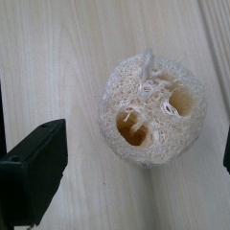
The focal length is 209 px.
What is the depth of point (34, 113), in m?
0.20
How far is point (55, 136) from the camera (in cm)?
8.4
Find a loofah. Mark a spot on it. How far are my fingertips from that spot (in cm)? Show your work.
Where the fingertips would meet: at (141, 126), depth: about 11.2 cm
Loofah: at (151, 119), depth: about 11.5 cm
Ahead = object depth - fingertip depth = 11.5 - 11.2 = 0.3 cm
Right of the fingertips: about 0.6 cm
Down from the fingertips: about -0.4 cm
Total distance = sqrt(ahead^2 + right^2 + down^2) = sqrt(0.3^2 + 0.6^2 + (-0.4)^2) = 0.8 cm
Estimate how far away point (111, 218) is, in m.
0.18
